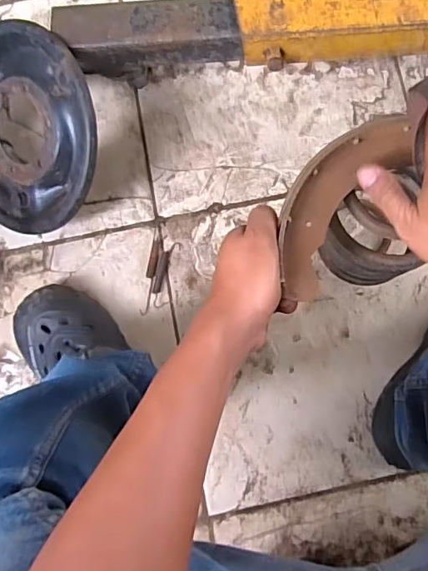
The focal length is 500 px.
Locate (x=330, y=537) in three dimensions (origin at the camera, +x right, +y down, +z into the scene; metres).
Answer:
(0.154, 0.319, 0.688)

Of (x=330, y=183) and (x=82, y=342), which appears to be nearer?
(x=330, y=183)

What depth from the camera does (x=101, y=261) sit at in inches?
29.70

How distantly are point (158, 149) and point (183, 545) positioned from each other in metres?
0.57

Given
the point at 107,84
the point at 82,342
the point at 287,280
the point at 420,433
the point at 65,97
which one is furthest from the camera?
the point at 107,84

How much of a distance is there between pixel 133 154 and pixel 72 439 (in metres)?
0.43

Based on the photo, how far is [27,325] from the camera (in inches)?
27.79

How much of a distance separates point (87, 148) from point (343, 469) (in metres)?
0.53

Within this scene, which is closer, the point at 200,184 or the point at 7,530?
the point at 7,530

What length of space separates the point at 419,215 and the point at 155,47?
41.9 centimetres

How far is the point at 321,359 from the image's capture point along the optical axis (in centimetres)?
69.9

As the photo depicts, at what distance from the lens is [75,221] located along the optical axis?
758 millimetres

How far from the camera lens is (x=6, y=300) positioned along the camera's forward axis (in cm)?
77.2

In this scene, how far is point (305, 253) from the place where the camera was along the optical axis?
1.223 ft

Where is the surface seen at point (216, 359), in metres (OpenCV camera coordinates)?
(0.003, 0.045, 0.331)

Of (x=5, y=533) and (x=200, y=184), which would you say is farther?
(x=200, y=184)

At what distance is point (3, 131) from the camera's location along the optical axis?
2.542 ft

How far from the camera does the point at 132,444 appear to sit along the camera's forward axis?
1.014 feet

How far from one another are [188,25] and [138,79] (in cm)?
16.3

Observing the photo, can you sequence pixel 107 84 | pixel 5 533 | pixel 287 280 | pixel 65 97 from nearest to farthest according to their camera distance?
pixel 5 533 < pixel 287 280 < pixel 65 97 < pixel 107 84

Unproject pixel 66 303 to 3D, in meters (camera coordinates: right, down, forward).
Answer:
(-0.192, 0.018, 0.703)

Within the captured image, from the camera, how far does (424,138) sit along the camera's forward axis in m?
0.36

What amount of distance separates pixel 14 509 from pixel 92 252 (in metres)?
0.46
